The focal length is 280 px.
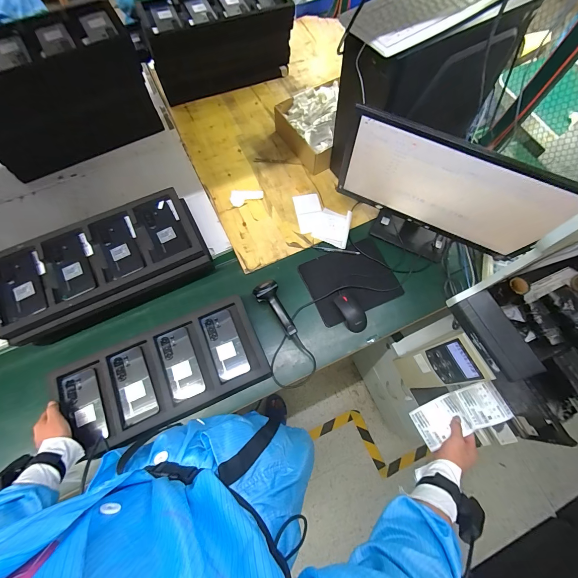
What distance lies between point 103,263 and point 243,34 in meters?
0.890

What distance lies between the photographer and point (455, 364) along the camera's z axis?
0.582m

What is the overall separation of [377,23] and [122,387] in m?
0.955

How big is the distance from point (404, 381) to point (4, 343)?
3.833 feet

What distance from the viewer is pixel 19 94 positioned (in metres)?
0.795

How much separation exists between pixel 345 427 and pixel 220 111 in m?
1.468

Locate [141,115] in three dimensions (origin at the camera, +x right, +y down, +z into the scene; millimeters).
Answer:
(-485, -573, 930)

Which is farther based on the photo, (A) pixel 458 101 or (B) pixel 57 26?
(B) pixel 57 26

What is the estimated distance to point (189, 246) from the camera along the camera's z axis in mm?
716

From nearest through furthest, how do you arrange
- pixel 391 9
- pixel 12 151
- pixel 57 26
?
pixel 391 9 → pixel 57 26 → pixel 12 151

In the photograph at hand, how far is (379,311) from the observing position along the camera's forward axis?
79.6 centimetres

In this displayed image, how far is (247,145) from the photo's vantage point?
3.315ft

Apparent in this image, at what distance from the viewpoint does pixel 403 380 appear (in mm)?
948

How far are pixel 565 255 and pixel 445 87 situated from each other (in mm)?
459

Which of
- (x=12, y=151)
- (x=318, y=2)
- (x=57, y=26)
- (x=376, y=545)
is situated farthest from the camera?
(x=318, y=2)

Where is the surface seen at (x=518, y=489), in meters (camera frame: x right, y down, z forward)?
(1.069, 0.930, 1.311)

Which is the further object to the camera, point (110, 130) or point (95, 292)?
point (110, 130)

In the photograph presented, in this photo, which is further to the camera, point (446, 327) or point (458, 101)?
point (446, 327)

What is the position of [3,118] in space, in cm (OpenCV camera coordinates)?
(-84.0, -50.1, 82.9)

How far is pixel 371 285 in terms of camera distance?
2.670ft

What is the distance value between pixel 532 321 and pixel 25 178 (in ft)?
4.841

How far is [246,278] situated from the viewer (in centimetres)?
82.7

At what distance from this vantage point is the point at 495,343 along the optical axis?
0.489 meters
